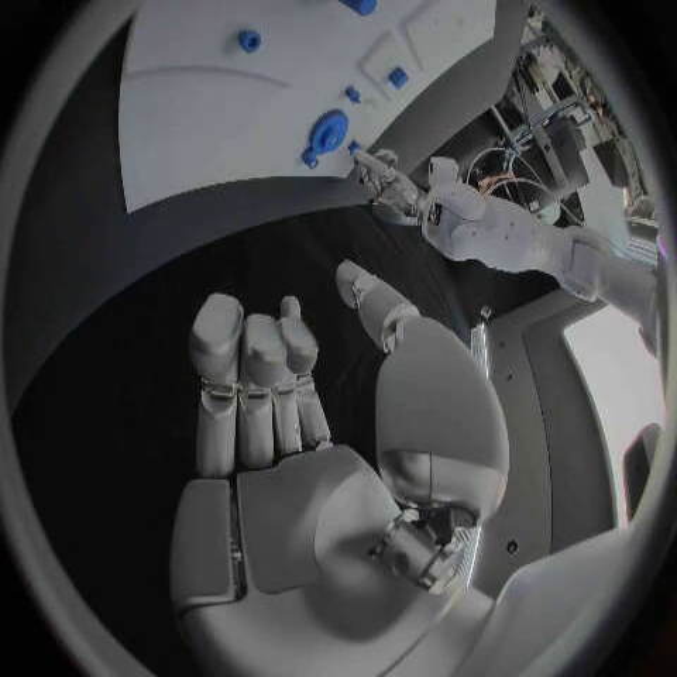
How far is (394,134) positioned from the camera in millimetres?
311

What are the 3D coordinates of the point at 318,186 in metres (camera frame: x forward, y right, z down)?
(0.343, -0.030, -0.246)

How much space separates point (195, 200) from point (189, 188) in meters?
0.02

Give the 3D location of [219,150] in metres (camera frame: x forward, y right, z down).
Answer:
(0.133, -0.112, -0.148)

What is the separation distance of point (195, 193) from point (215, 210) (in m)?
0.05

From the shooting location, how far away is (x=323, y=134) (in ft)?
0.64

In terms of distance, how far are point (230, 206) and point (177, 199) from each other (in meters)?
0.09

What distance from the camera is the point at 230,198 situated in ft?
0.68

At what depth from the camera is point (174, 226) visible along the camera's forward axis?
0.542 feet

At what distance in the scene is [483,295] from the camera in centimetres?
259.4

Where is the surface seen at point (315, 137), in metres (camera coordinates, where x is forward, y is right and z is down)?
(0.194, -0.022, -0.206)

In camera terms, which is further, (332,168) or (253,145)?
(332,168)

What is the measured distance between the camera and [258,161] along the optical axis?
18.4cm

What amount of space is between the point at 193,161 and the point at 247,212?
5.59 inches

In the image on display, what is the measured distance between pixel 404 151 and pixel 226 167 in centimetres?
48.6

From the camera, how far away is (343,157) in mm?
291

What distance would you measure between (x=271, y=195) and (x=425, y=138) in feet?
1.54

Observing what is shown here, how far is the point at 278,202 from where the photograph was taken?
29.9 centimetres

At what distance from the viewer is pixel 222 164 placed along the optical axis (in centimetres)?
15.0
